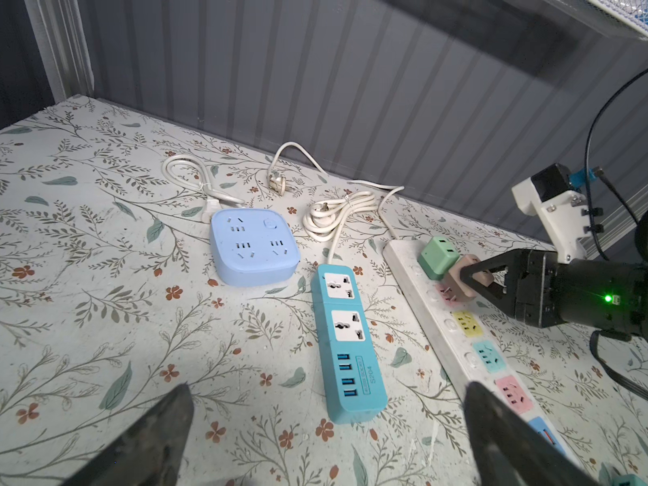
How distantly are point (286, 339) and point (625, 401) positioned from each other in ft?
1.650

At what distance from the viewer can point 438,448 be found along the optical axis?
0.267 meters

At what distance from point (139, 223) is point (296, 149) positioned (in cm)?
33.6

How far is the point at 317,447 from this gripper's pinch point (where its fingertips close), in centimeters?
18.3

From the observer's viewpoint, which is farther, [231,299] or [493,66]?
[493,66]

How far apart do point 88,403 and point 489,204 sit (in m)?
0.766

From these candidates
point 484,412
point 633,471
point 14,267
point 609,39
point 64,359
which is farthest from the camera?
point 609,39

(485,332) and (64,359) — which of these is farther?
(485,332)

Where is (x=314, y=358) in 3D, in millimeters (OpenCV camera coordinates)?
(-10, 114, 290)

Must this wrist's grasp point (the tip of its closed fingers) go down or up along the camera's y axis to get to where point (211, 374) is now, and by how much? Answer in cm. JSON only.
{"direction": "down", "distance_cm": 6.0}

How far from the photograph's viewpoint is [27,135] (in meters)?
0.376

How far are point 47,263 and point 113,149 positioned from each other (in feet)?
0.687

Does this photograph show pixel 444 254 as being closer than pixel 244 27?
Yes

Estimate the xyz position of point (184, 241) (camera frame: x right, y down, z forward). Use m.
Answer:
(-0.171, -0.002, 0.339)

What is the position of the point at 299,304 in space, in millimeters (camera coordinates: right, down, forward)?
(-29, 69, 330)

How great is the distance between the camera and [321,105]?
1.728ft

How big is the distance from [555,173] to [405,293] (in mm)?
212

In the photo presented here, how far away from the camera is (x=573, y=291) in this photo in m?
0.239

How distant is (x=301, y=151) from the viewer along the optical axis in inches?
22.76

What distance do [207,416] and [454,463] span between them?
0.768 ft

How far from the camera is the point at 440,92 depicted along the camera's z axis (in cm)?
50.6

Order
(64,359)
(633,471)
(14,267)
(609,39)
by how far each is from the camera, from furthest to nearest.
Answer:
(609,39), (633,471), (14,267), (64,359)

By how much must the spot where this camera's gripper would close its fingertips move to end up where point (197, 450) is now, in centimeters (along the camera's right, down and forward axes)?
(-9.8, 9.8, 11.7)

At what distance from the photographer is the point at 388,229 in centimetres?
49.8

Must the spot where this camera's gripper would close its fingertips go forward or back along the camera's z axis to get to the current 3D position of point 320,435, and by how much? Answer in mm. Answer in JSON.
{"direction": "forward", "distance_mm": 149}

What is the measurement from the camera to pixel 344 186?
55.2cm

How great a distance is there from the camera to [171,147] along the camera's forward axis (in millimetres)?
457
